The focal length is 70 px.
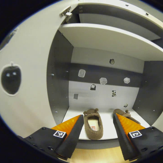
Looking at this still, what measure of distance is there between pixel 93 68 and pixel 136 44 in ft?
0.99

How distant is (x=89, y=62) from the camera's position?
441 millimetres

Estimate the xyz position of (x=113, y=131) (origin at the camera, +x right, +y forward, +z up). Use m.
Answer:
(0.150, 0.271, -0.311)

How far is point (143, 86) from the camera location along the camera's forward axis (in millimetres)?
395

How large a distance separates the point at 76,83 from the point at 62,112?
8.69 inches

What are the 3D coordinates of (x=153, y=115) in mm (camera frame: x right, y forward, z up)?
(414, 218, -244)

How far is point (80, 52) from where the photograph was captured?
427 millimetres

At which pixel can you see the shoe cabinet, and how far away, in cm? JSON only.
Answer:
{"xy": [112, 38], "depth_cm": 21.9}

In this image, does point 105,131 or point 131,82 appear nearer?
point 105,131

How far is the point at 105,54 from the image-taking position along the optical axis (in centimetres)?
41.9

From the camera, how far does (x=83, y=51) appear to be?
424 millimetres

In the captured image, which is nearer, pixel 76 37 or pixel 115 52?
pixel 76 37

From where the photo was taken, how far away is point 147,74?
35.5 centimetres

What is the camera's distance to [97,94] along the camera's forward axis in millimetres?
486

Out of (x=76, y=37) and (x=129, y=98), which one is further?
(x=129, y=98)

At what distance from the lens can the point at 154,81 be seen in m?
0.29

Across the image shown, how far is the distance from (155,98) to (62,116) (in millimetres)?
573

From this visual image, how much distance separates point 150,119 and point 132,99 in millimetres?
263
